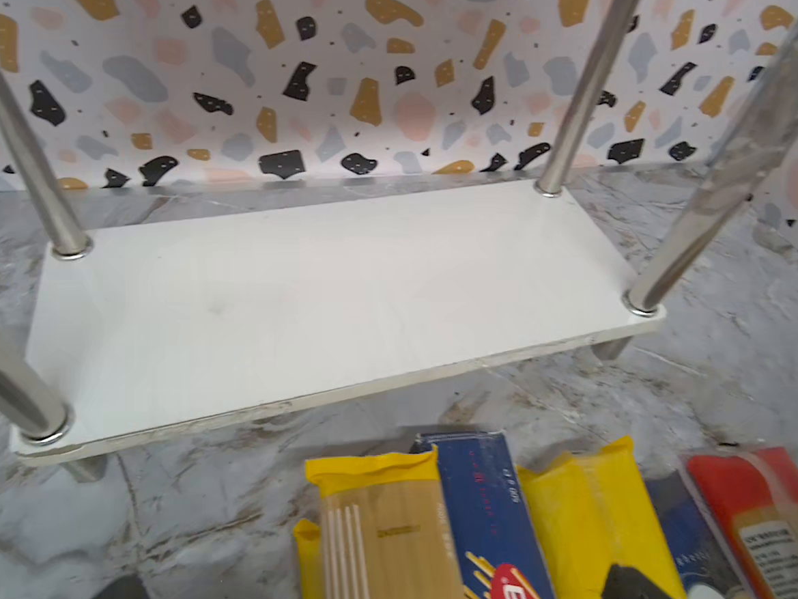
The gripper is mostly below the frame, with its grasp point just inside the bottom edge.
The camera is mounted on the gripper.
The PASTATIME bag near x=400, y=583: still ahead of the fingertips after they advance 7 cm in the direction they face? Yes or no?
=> yes
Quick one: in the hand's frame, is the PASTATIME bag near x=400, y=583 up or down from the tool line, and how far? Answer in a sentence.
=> Shift 15.1 cm down.
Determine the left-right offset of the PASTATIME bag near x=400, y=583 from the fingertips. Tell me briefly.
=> Looks like 1.2 cm right.
